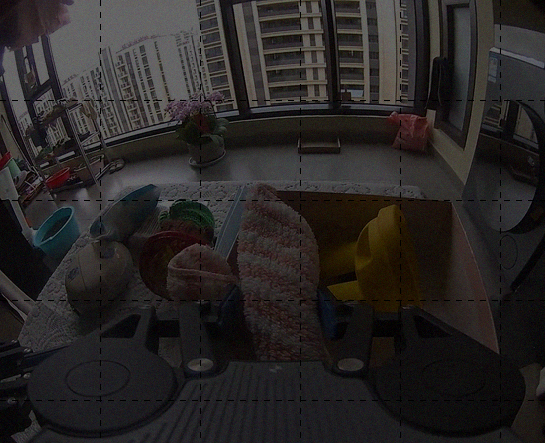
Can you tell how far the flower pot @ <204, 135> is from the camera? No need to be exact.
Maybe 5 ft.

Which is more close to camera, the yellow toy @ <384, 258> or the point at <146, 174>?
Should be the yellow toy @ <384, 258>.

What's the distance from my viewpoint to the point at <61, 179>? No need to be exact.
The point at <61, 179> sits about 6 ft away.

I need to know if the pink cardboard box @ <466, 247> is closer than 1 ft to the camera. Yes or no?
yes

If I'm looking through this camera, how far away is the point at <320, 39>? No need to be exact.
Somewhere near 4 ft.

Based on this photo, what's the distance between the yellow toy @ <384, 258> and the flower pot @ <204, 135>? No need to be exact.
They're about 5 ft apart.

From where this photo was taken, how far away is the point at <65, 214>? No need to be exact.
Close to 4 ft.

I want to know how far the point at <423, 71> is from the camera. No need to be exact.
4 ft or so.

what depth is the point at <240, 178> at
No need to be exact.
It's about 5 ft away.

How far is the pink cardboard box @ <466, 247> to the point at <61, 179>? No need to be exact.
It comes to 10 ft.

